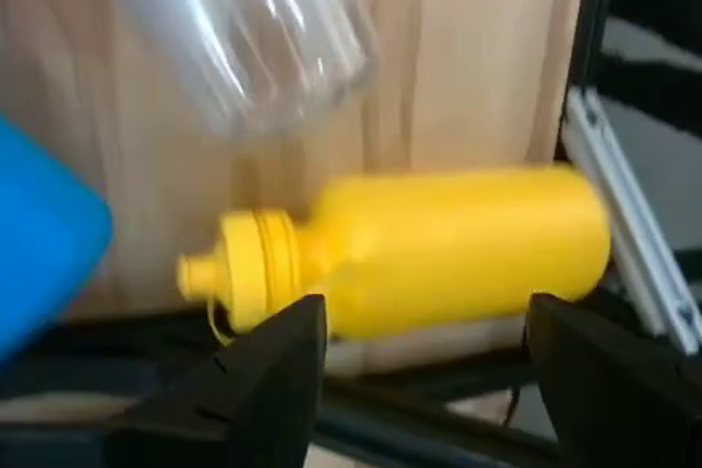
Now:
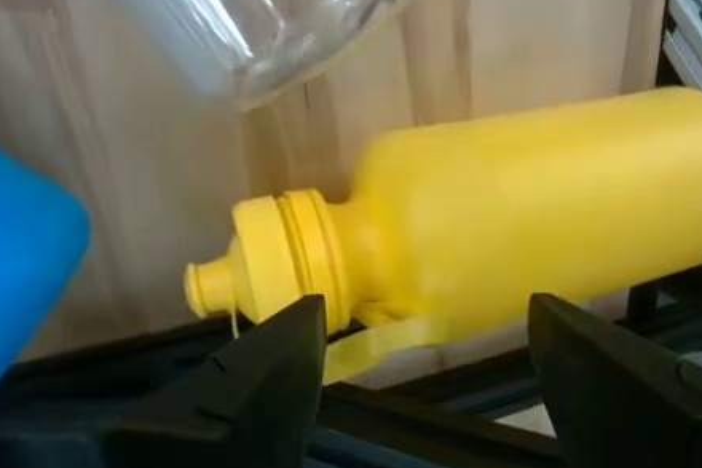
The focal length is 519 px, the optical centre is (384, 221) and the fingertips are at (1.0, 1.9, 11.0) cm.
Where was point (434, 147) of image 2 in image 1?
[375, 192]
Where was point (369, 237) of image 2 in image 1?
[321, 253]
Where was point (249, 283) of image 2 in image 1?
[229, 278]
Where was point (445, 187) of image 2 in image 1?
[380, 222]
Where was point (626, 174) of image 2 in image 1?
[510, 227]
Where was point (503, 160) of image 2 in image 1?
[423, 207]
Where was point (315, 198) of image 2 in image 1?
[284, 218]
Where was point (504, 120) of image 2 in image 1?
[429, 179]
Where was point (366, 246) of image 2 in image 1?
[318, 260]
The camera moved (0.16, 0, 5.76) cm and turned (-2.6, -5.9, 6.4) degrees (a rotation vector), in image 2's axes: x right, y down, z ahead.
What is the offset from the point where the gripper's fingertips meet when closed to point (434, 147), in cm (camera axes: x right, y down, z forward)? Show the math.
Match in image 1: (375, 192)
Lens distortion: small
With the camera's turn undone = (375, 192) rotated by (2.6, 5.9, -6.4) degrees = (424, 166)
Parallax in y = 166 − 147 = 19 px
Pixels from centre = 166 − 221 = -55 px
Depth = (focal length × move down − pixels from centre × move ahead) ÷ parallax = (519 × 0 − (-55) × 5.76) ÷ 19 = (0 − (-316.8)) ÷ 19 = 316.8 ÷ 19 = 16.7 cm
Right of the camera = (x − centre x) × depth ÷ focal length = (434 − 384) × 16.7 ÷ 519 = 1.6 cm
Down from the camera = (y − centre y) × depth ÷ focal length = (147 − 221) × 16.7 ÷ 519 = -2.4 cm
Offset = (right, down, depth) − fingertips = (1.6, -2.4, 16.7) − (1.0, 1.9, 11.0) = (0.6, -4.3, 5.7) cm
Is that point where the fingertips would close? no
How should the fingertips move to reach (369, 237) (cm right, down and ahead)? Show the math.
Match in image 1: (321, 253)
Lens distortion: small
With the camera's turn undone = (321, 253) rotated by (2.6, 5.9, -6.4) degrees = (377, 233)
Parallax in x = 377 − 369 = 8 px, too small to triangulate
Estimated depth ≈ 15.6 cm
Right of the camera = (x − centre x) × depth ÷ focal length = (369 − 384) × 15.6 ÷ 519 = -0.5 cm
Down from the camera = (y − centre y) × depth ÷ focal length = (237 − 221) × 15.6 ÷ 519 = 0.5 cm
Offset = (right, down, depth) − fingertips = (-0.5, 0.5, 15.6) − (1.0, 1.9, 11.0) = (-1.5, -1.4, 4.6) cm
Is that point where the fingertips would close? no
